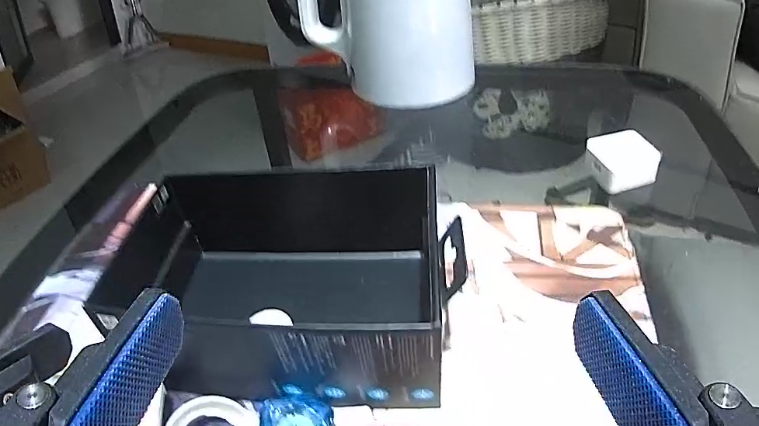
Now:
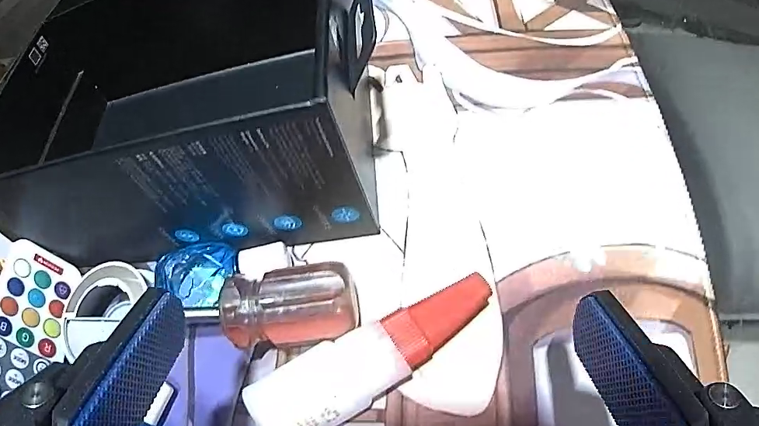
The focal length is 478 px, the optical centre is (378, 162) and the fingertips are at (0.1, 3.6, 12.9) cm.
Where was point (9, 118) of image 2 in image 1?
[135, 255]
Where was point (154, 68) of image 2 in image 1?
[254, 237]
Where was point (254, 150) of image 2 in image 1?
[378, 346]
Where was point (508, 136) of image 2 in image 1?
[540, 343]
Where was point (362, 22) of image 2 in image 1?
[454, 258]
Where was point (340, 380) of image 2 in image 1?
out of view
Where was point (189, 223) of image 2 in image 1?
[297, 381]
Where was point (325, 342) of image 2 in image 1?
out of view
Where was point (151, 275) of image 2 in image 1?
[256, 414]
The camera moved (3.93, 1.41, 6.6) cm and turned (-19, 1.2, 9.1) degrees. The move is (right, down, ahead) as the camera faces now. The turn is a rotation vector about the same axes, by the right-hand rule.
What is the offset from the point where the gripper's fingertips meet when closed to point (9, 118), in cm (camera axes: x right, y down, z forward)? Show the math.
In image 1: (135, 255)
Lens distortion: too large to triangulate
Depth by eye ≈ 18.0 cm
Right of the camera ≈ -17.9 cm
Down from the camera ≈ -2.2 cm
Offset = (right, down, depth) - fingertips = (-17.9, -2.2, 18.0) - (0.1, 3.6, 12.9) = (-18.0, -5.8, 5.1) cm
Between the fingers? no
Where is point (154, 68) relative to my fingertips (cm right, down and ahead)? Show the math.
In image 1: (254, 237)
Lens distortion: too large to triangulate
Depth by eye ≈ 24.2 cm
Right of the camera ≈ -12.5 cm
Down from the camera ≈ -5.3 cm
Offset = (right, down, depth) - fingertips = (-12.5, -5.3, 24.2) - (0.1, 3.6, 12.9) = (-12.6, -8.9, 11.3) cm
Between the fingers? no
